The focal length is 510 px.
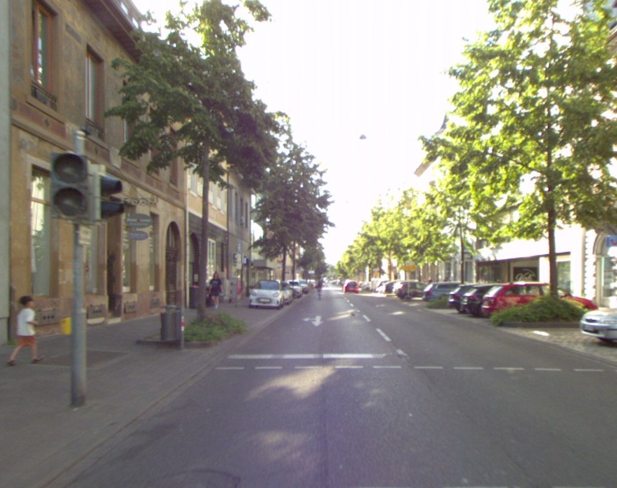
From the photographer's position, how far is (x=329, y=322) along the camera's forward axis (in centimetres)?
1922

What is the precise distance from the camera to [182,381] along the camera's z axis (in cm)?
836

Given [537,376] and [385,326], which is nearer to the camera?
[537,376]

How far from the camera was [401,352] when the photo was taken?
1154cm

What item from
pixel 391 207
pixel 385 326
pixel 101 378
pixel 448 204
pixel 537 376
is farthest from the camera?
pixel 391 207

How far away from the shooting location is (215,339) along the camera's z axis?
11.7 m

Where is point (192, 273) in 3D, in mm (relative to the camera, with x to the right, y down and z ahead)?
(-5754, 1550, 25596)

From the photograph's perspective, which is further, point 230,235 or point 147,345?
point 230,235

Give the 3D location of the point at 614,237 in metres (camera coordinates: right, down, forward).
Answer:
(13.01, -0.24, 21.31)

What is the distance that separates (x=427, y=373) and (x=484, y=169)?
9.65 meters

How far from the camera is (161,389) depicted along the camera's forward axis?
7.74 meters

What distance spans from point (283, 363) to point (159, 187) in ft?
39.2

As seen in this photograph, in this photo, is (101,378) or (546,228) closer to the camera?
(101,378)

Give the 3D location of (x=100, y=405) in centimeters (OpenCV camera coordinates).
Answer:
(-273, 213, 664)

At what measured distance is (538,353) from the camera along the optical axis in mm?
11432

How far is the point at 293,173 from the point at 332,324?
64.2 ft

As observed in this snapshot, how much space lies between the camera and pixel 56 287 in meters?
12.2

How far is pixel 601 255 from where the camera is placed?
23693mm

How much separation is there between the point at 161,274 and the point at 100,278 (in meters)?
4.97

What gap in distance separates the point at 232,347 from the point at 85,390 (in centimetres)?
512

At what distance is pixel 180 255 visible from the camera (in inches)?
897

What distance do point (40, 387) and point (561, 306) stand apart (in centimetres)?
1522

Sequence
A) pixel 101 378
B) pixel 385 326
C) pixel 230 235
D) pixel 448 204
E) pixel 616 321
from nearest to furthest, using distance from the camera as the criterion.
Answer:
pixel 101 378
pixel 616 321
pixel 385 326
pixel 448 204
pixel 230 235
